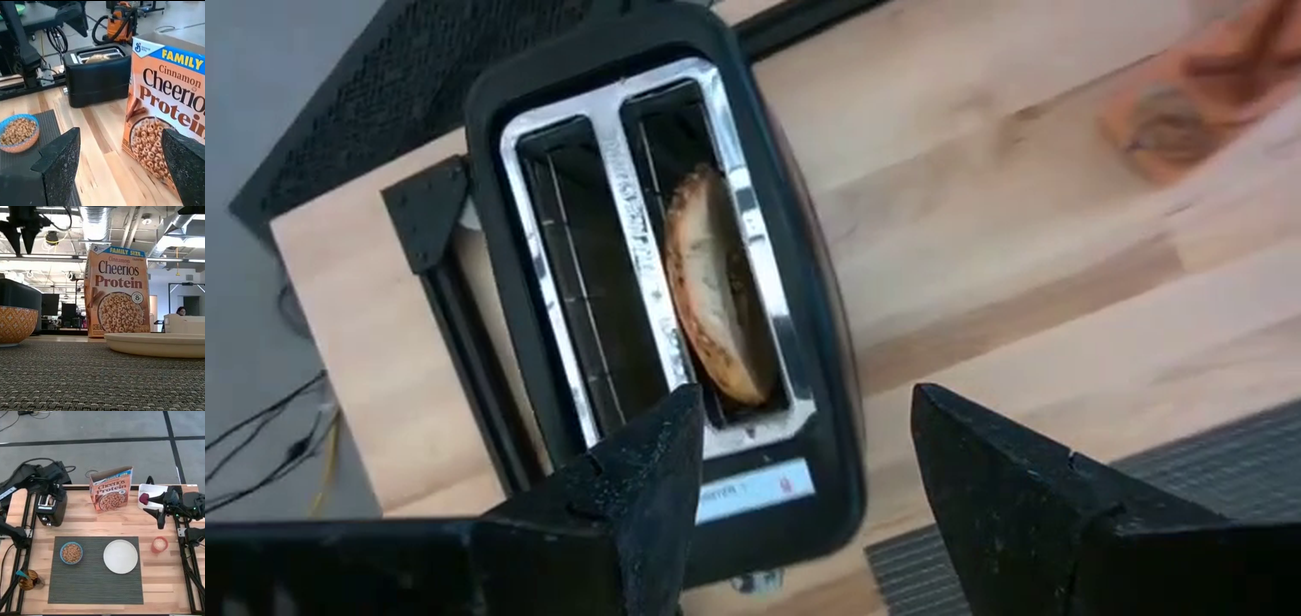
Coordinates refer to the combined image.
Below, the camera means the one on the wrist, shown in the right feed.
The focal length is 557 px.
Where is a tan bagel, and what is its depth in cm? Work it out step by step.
Location: (716, 281)
Endpoints: (681, 181), (749, 410)
Apparent span = √((749 - 681)² + (410 - 181)²) = 239 px
Real span ≈ 8.7 cm
Distance = focal length · real span / apparent span = 557 · 8.7 / 239 = 20.3 cm
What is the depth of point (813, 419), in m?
0.192
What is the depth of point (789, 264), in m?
0.192
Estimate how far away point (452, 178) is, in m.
0.333
